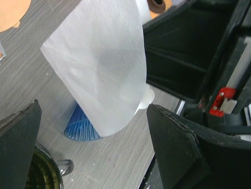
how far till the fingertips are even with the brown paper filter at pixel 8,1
31.5 cm
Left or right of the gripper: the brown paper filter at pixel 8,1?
Left
